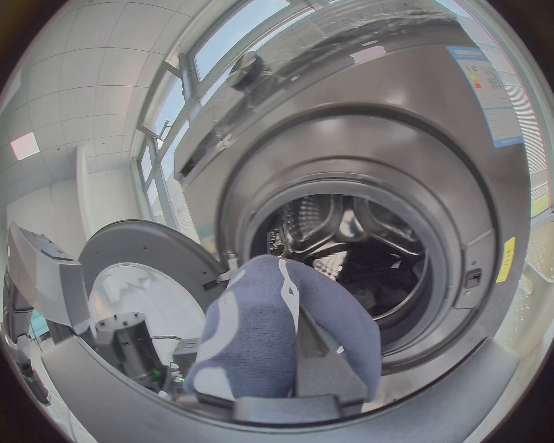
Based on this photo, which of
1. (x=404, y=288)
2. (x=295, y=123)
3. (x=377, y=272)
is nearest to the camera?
(x=295, y=123)

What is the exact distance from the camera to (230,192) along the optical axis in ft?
0.786

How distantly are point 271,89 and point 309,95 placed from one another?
0.161ft

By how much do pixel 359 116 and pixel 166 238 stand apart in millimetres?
348

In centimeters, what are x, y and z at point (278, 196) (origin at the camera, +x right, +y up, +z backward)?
(0.1, 3.1, -19.1)

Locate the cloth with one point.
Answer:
(254, 340)

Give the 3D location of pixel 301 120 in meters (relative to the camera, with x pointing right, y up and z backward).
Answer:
(0.026, 0.111, -0.145)

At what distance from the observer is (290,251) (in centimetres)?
57.1

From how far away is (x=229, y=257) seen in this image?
30.3 cm

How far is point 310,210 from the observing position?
0.493m

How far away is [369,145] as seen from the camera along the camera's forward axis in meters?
0.121

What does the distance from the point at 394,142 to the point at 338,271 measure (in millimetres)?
455

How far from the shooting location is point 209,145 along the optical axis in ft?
0.739

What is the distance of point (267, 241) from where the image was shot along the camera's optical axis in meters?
0.291

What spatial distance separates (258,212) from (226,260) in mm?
162

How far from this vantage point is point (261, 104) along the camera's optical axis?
156 millimetres

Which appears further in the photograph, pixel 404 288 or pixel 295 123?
pixel 404 288

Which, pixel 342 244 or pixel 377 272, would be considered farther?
pixel 342 244
